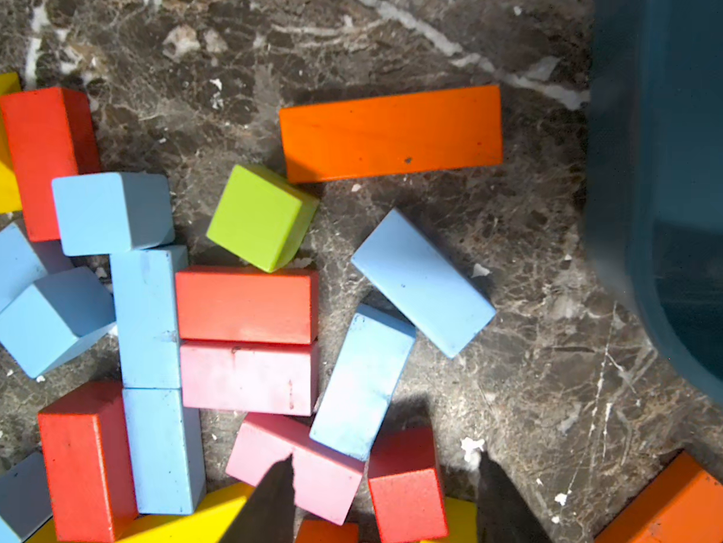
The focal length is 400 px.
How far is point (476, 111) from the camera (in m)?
0.157
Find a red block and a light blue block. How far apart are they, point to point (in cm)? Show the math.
Red block: pixel (81, 420), depth ≈ 17.4 cm
Light blue block: pixel (397, 259), depth ≈ 16.8 cm
Offset across the image ≈ 15.3 cm
Depth offset = 17.4 - 16.8 = 0.6 cm
Distance = √(offset across the image² + depth offset²) = √(15.3² + 0.6²) = 15.3 cm
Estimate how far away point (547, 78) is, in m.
0.166
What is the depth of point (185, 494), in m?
0.191
